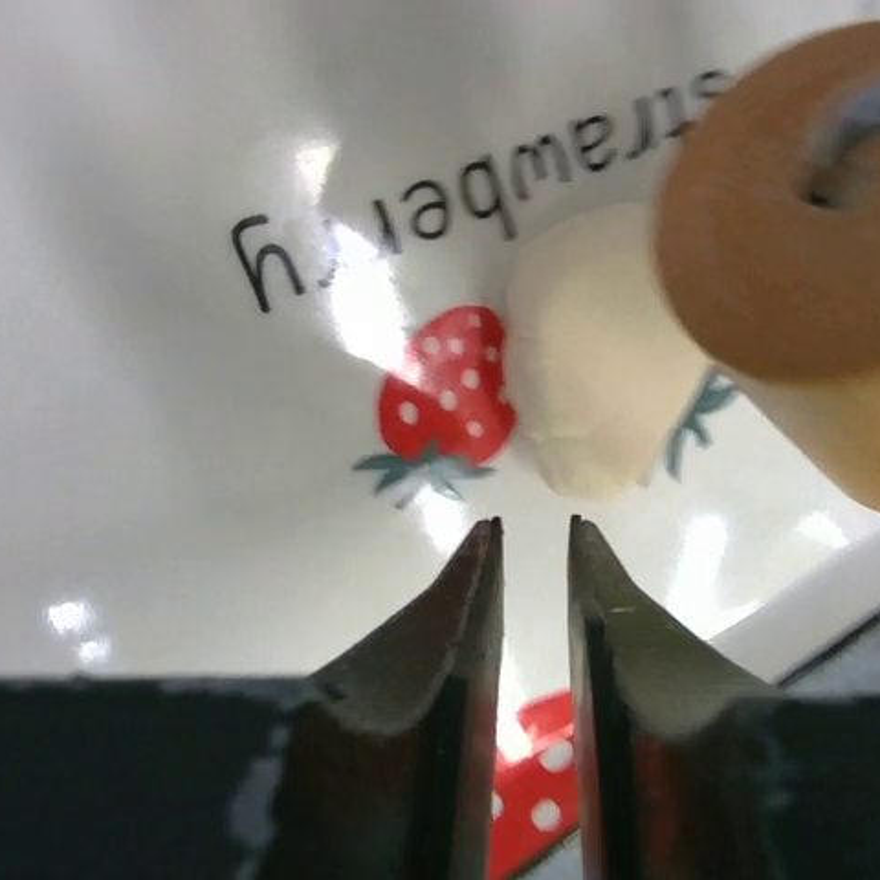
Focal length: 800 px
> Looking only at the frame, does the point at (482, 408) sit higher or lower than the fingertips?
Higher.
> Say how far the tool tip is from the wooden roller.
Around 86 millimeters.
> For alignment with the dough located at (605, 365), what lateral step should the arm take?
Right: 15 millimeters.
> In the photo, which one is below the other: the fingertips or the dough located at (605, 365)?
The fingertips.
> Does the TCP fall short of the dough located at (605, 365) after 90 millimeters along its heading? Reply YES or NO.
NO.
